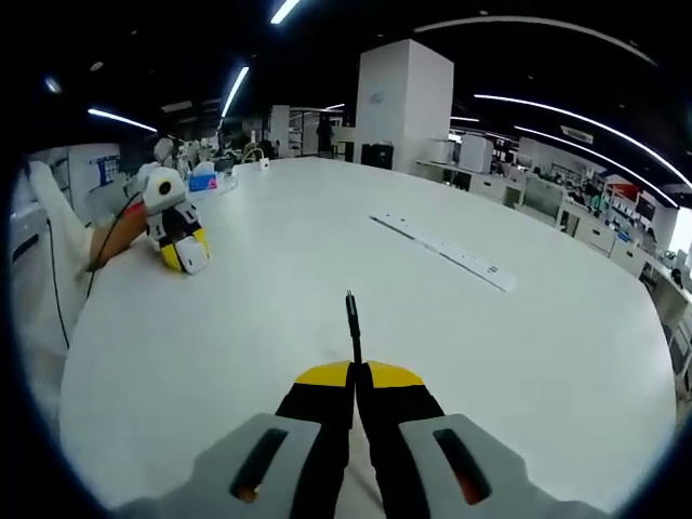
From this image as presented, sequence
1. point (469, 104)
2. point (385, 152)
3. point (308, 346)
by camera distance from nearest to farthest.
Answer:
point (308, 346) → point (385, 152) → point (469, 104)

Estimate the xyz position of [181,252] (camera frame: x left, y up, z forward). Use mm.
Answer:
(243, 15, 241)

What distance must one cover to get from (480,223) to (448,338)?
407 mm

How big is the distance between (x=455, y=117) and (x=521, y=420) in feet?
21.06

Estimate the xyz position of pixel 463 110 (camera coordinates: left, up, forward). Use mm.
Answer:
(-2600, 3814, 4339)

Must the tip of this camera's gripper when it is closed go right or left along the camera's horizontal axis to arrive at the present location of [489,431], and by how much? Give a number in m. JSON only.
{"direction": "right", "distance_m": 0.079}

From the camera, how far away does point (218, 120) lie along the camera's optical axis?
4531 millimetres

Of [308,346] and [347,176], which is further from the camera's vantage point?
[347,176]

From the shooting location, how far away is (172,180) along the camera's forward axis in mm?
253

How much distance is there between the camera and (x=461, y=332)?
19.5 cm

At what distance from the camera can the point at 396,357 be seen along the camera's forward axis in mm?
171

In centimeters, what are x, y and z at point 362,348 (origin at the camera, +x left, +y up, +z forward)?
(-0.3, -7.0, 17.7)

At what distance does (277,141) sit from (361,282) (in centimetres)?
640.0

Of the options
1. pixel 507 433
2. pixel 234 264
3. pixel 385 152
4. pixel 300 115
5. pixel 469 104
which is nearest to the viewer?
pixel 507 433

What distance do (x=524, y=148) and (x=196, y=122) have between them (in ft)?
29.26

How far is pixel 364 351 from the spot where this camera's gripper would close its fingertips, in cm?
5.0

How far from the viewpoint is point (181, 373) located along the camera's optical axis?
0.13m

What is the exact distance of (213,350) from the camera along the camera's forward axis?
154 mm

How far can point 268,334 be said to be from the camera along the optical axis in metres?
0.18

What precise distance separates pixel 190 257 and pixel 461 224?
0.51m

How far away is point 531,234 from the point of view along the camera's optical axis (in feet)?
1.58

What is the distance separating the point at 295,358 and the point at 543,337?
9.91 inches

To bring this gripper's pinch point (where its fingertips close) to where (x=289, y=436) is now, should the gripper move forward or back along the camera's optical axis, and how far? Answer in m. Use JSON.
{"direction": "back", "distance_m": 0.079}

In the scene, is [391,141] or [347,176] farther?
[391,141]

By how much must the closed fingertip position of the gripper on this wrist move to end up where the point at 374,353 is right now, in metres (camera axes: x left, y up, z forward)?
(-0.001, -0.017, 0.046)

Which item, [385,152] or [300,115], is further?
[300,115]

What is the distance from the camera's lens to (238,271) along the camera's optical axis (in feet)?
0.85
